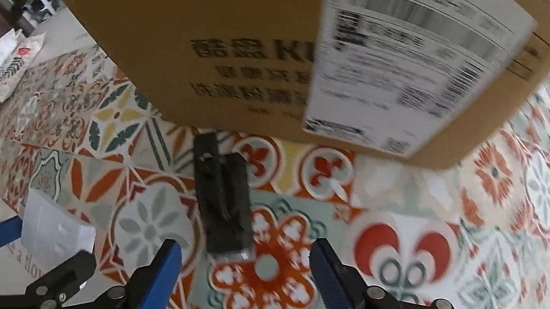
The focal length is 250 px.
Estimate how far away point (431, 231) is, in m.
0.133
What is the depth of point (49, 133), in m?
0.259
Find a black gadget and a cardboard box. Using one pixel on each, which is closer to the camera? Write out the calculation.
Black gadget: pixel (224, 205), depth ≈ 13.6 cm
Cardboard box: pixel (281, 35), depth ≈ 8.4 cm
Depths: 8.4 < 13.6
Closer: cardboard box
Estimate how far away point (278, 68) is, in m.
0.105
